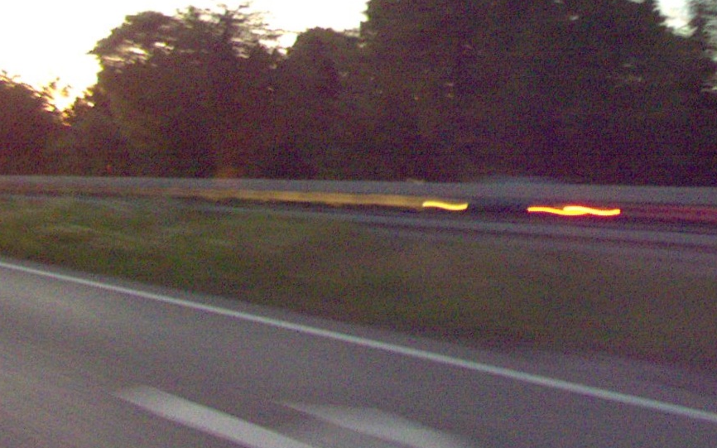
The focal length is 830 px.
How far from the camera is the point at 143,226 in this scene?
14.7 m

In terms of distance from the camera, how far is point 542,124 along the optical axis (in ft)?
85.8

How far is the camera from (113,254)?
41.0 ft

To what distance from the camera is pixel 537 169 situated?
26101mm

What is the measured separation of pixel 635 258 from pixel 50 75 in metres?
81.0

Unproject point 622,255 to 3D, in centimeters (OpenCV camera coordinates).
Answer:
(297, 36, 905)

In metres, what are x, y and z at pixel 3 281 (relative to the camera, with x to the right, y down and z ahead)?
(-4.44, 0.66, 11.48)

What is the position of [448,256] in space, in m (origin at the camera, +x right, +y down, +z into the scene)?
(1.02, 0.35, 9.26)

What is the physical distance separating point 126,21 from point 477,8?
24.7 m

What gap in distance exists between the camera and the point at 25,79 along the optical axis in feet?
217

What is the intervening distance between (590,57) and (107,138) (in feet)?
119

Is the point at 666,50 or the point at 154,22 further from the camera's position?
the point at 154,22

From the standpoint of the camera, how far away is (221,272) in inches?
429

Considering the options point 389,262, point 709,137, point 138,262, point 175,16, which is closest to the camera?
point 389,262

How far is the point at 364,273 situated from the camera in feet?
35.3

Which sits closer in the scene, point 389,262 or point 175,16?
point 389,262

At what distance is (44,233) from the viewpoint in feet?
54.0

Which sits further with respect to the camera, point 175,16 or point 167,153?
point 167,153

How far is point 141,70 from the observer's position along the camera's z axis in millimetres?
40905

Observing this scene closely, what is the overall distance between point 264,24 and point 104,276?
93.7 ft

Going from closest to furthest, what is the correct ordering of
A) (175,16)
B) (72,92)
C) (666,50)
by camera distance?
(666,50) < (175,16) < (72,92)

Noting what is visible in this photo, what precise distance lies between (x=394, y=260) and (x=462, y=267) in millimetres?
909

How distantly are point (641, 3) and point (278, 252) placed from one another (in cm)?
1554
